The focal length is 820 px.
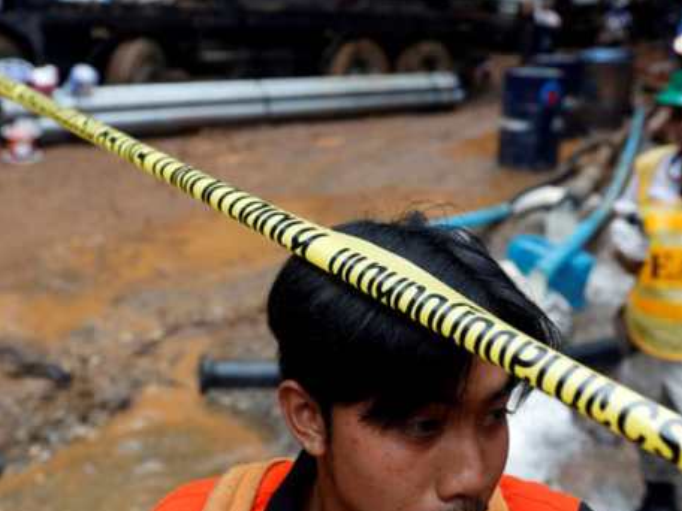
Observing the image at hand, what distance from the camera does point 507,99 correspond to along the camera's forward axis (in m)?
9.33

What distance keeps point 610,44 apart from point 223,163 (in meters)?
14.8

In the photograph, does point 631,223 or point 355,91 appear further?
point 355,91

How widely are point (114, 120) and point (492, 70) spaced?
10.5 meters

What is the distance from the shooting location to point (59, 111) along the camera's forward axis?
5.12 ft

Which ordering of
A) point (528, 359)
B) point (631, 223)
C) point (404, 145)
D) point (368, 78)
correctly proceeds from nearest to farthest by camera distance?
point (528, 359)
point (631, 223)
point (404, 145)
point (368, 78)

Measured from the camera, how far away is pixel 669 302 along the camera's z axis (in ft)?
10.1

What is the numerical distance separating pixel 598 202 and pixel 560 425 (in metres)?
3.18

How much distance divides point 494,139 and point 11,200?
252 inches

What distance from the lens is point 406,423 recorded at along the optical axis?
3.42 ft

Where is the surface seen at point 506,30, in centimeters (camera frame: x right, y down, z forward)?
(320, -438, 1601)

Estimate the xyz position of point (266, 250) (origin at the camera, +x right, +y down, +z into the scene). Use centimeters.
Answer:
(-64, -5, 701)

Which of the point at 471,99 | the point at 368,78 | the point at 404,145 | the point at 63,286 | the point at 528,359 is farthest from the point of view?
the point at 471,99

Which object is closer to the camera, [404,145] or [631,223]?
[631,223]

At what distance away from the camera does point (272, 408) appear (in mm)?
4482

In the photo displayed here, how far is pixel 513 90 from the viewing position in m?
9.21

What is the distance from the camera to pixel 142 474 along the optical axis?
3.97m

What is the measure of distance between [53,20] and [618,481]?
8.93 metres

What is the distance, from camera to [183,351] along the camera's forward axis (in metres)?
5.21

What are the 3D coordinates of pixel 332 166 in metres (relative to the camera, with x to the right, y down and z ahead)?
(-0.10, -1.07, 9.80)

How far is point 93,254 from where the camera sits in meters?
6.80

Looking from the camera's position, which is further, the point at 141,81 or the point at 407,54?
the point at 407,54

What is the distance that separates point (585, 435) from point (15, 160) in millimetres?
7078
